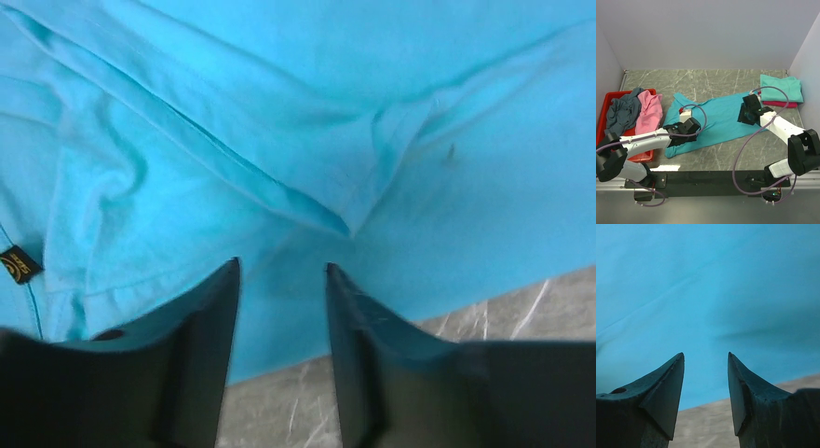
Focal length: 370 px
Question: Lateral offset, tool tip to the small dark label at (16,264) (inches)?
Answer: Left: 4.8 inches.

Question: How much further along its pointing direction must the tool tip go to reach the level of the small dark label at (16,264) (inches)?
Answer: 0.3 inches.

